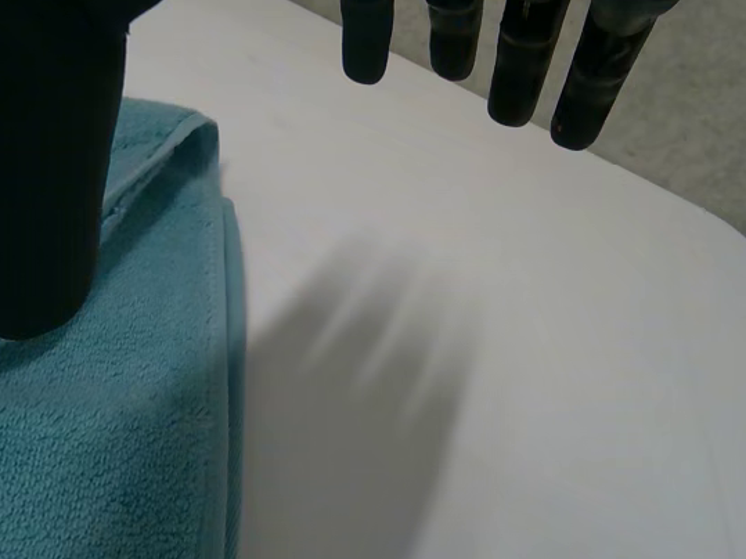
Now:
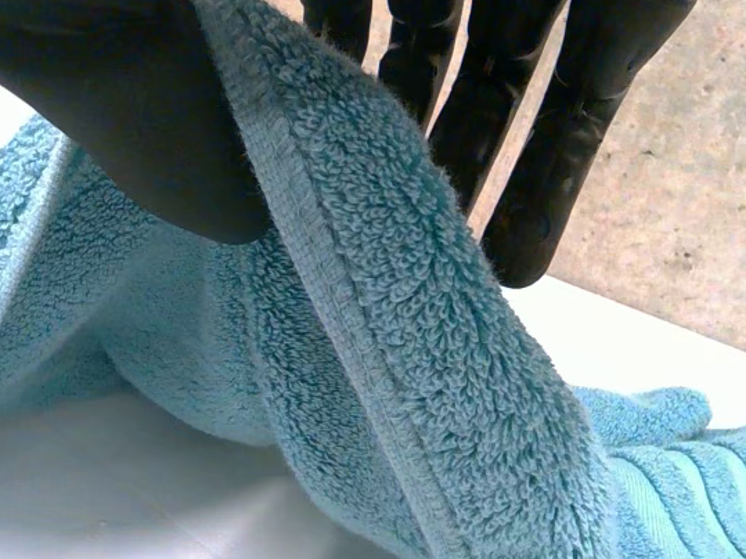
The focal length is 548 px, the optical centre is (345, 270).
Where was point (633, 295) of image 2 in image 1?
[401, 42]
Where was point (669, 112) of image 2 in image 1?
out of view
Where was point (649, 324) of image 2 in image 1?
[406, 66]
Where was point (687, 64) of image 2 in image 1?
out of view
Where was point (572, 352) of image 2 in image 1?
[307, 64]
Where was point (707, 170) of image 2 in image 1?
out of view
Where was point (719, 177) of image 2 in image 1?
out of view
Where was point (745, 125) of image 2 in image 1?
out of view
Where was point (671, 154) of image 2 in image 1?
out of view
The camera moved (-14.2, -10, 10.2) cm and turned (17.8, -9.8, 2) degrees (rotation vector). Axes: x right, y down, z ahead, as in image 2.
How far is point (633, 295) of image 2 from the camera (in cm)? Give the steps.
Match in image 1: (401, 42)
Lens distortion: small
Without the rotation = (401, 42) rotated by (-17.8, 9.8, -2) degrees = (486, 217)
Shift in x = 486 - 633 = -147 px
Pixels from centre = 486 - 345 = 141 px
Depth = (focal length * move right - pixels from centre * move ahead) / shift = (548 * (-14.2) - 141 * 10.2) / (-147) = (-7781.6 - 1438.2) / (-147) = -9219.8 / (-147) = 62.7 cm
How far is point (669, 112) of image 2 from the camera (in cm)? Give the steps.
Match in image 1: out of view, so can't triangulate
Depth: about 55.9 cm
